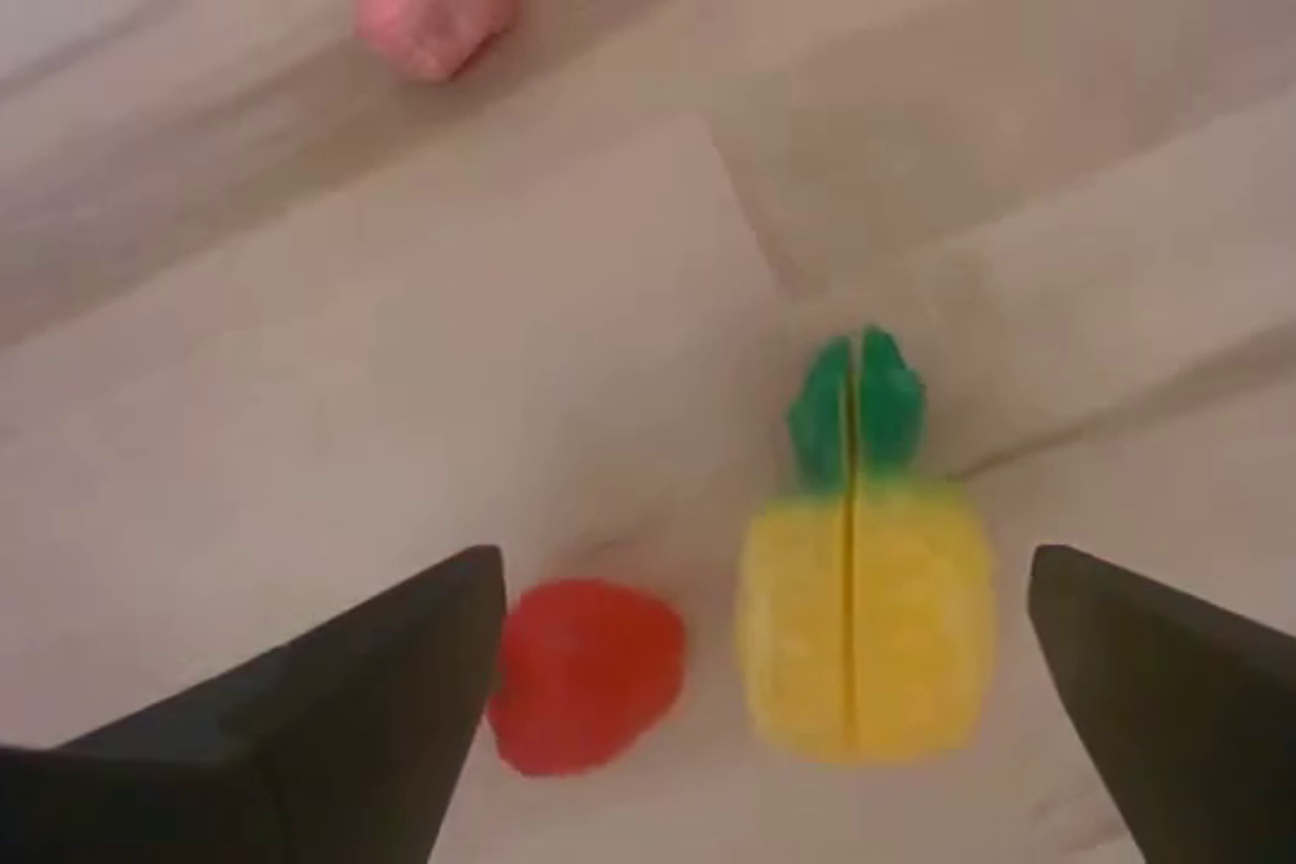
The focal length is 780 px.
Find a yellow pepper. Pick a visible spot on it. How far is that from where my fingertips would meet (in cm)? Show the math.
Where the fingertips would meet: at (780, 567), depth ≈ 10.9 cm
Yellow pepper: at (870, 598), depth ≈ 13.1 cm
Forward = object depth − fingertip depth = 13.1 − 10.9 = 2.2 cm
Right of the fingertips ≈ 1.7 cm
Down from the fingertips ≈ 0.9 cm
Straight-line distance = √(forward² + right² + down²) = √(2.2² + 1.7² + 0.9²) = 2.9 cm
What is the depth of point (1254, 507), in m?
0.165
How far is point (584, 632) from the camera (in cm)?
15.2
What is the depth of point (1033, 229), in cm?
16.3
